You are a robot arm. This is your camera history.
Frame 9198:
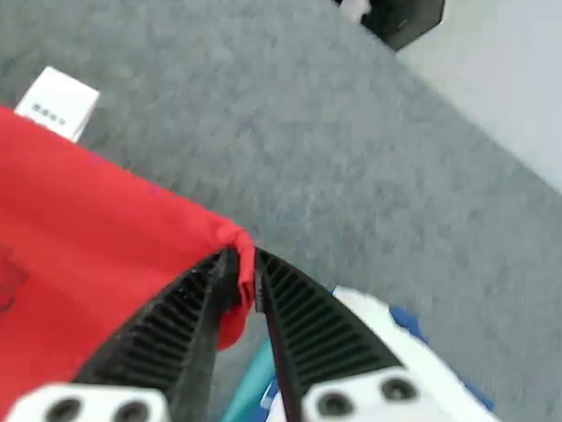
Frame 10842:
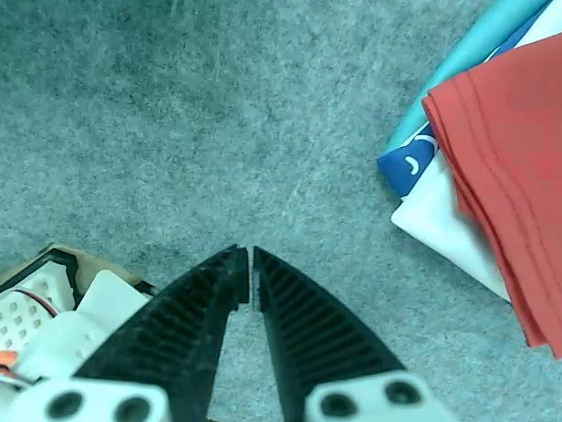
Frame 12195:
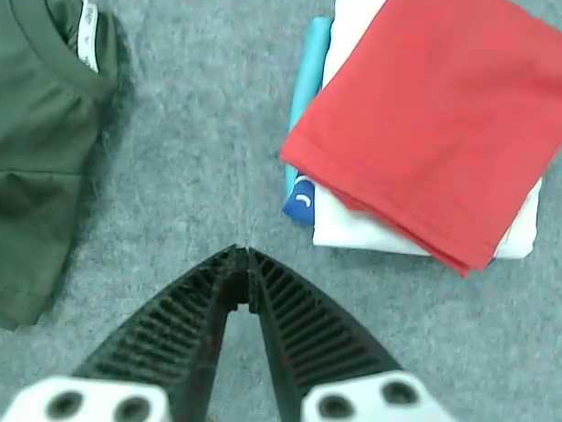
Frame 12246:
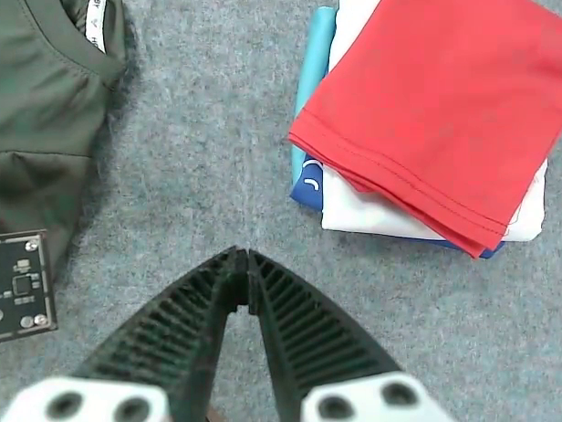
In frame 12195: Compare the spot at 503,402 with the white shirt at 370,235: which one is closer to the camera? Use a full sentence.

Between the spot at 503,402 and the white shirt at 370,235, the one that comes first in depth is the white shirt at 370,235.

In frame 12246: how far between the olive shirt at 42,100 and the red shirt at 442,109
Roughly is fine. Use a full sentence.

Going straight from the olive shirt at 42,100 to the red shirt at 442,109 covers 10 inches.

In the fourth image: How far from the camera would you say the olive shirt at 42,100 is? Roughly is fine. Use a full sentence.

Looking through the camera, the olive shirt at 42,100 is about 10 inches away.

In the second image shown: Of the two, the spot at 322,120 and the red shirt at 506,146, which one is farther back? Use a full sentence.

Of the spot at 322,120 and the red shirt at 506,146, the one sitting further away is the spot at 322,120.

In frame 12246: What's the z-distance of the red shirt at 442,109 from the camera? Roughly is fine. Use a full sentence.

By my estimate, the red shirt at 442,109 is 11 inches from the camera.

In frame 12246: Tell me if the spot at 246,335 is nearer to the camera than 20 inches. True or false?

true

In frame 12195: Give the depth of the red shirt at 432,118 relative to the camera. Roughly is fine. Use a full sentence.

The camera sees the red shirt at 432,118 at a depth of 10 inches.

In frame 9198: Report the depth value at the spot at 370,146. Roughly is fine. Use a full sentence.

The distance from the camera to the spot at 370,146 is 15 inches.

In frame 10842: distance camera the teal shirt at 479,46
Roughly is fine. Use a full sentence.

From the lens, the teal shirt at 479,46 is about 8 inches away.

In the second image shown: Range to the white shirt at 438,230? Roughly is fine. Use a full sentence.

The white shirt at 438,230 has a depth from the camera of 9 inches.

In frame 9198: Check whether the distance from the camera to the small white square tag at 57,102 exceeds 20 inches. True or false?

false

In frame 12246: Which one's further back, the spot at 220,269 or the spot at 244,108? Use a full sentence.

Of the two, the spot at 220,269 and the spot at 244,108, the farther is the spot at 244,108.

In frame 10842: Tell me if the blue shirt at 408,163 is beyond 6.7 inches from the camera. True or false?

true

